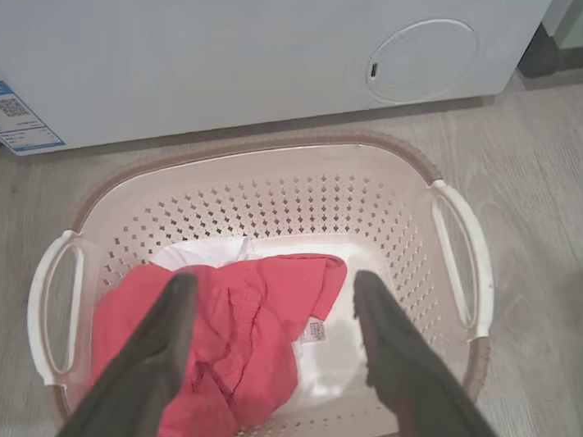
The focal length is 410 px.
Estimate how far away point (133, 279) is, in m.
0.30
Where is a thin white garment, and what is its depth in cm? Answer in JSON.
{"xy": [199, 252], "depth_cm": 40.7}
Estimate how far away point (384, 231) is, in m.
0.38
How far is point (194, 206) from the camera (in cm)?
37.0
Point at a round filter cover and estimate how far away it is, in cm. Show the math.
Location: (421, 58)
Endpoints: (368, 69), (479, 52)
Apparent size = sqrt((479 - 368)^2 + (69 - 52)^2) = 112 px
True size ≈ 11.2 cm
Depth = focal length * true size / apparent size = 410 * 11.2 / 112 = 41.0 cm
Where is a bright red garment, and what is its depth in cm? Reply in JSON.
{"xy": [242, 338], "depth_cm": 33.8}
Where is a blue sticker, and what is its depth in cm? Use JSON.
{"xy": [3, 116], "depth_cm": 42.9}
